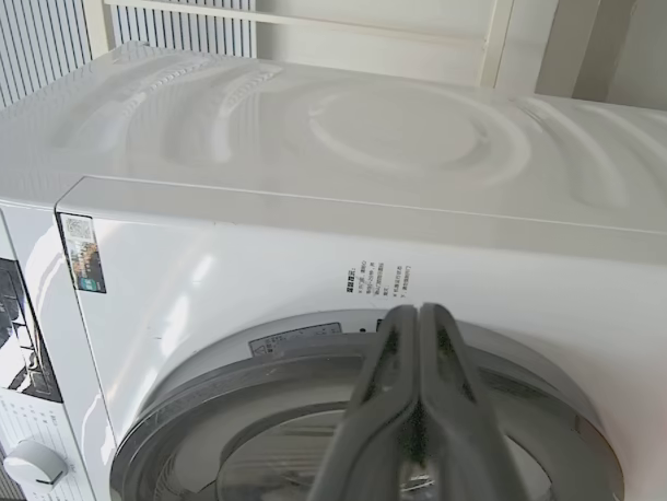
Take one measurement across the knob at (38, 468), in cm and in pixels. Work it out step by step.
True size: about 5.3 cm
Edge pixels: (12, 449), (56, 482)
Size in pixels = sqrt((56 - 12)^2 + (482 - 449)^2) = 55 px
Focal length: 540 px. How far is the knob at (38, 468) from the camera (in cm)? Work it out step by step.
Depth = focal length * true size / size in pixels = 540 * 5.3 / 55 = 52.0 cm
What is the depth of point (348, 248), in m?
0.405
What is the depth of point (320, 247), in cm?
40.5
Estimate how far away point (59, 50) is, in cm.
120.8
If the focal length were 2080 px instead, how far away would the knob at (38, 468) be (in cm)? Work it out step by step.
Depth = focal length * true size / size in pixels = 2080 * 5.3 / 55 = 200.4 cm
